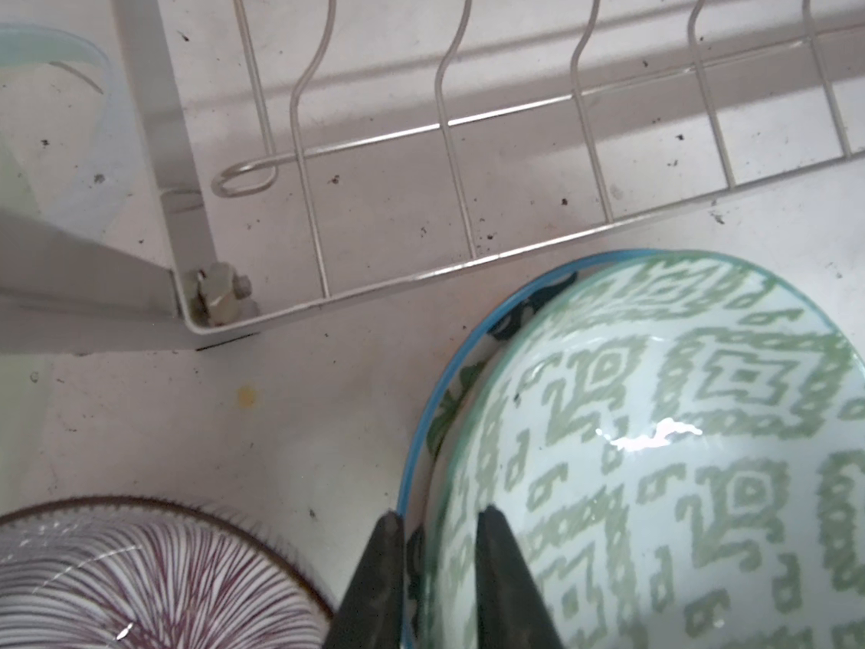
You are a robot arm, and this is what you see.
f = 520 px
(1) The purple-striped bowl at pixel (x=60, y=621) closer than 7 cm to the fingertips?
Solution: Nope.
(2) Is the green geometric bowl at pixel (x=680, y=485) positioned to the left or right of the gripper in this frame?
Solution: Right.
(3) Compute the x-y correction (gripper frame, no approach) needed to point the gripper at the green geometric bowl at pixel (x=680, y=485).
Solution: Right by 6.8 cm; down by 3.1 cm.
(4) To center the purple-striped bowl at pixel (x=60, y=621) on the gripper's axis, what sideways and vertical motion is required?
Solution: Left by 9.4 cm; down by 4.7 cm.
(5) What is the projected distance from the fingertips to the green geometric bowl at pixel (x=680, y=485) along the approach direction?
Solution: 3.9 cm.
